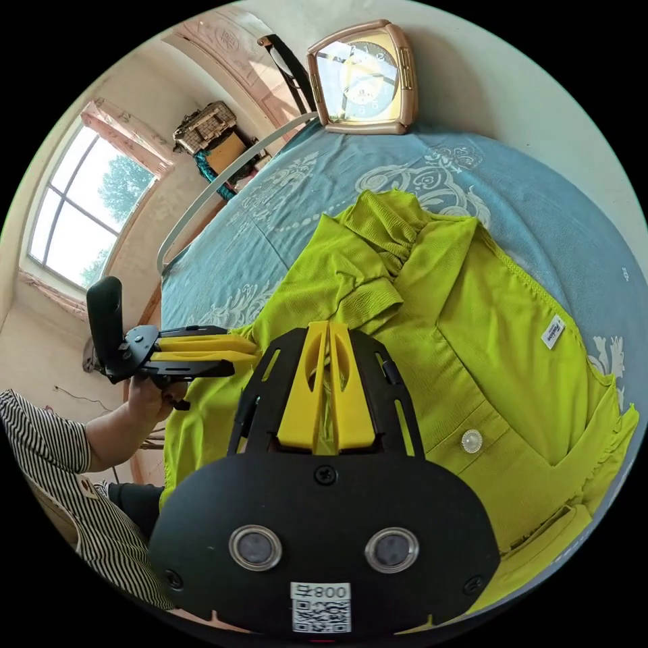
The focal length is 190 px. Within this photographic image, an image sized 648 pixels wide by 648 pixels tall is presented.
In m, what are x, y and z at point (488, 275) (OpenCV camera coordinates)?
(0.200, -0.066, 0.177)

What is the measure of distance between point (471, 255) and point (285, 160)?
767mm

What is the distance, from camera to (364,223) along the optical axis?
24.1cm

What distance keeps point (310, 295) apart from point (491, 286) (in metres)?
0.232

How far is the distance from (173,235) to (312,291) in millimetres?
830

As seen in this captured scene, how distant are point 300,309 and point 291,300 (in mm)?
19

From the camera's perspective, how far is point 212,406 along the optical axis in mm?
296

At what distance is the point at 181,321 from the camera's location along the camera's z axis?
0.478 meters

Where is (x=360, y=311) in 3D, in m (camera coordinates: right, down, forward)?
(0.038, -0.020, 0.210)

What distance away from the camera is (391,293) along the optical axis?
195mm

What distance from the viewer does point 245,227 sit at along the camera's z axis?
1.576 ft

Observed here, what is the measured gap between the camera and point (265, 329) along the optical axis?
0.880 feet

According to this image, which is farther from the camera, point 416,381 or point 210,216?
point 210,216

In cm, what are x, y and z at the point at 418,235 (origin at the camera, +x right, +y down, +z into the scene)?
(12.2, -12.3, 21.7)

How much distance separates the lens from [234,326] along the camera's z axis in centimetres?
35.3

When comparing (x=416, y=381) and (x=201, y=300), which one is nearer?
(x=416, y=381)

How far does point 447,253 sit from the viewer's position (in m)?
0.194

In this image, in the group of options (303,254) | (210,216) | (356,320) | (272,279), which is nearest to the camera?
(356,320)

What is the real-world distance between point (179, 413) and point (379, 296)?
18.68 inches

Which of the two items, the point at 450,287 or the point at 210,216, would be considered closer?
the point at 450,287

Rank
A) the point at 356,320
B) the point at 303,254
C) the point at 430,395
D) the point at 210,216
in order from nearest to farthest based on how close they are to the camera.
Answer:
the point at 430,395 → the point at 356,320 → the point at 303,254 → the point at 210,216

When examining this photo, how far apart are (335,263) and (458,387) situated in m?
0.205

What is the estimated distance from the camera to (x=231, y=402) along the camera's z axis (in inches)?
11.17
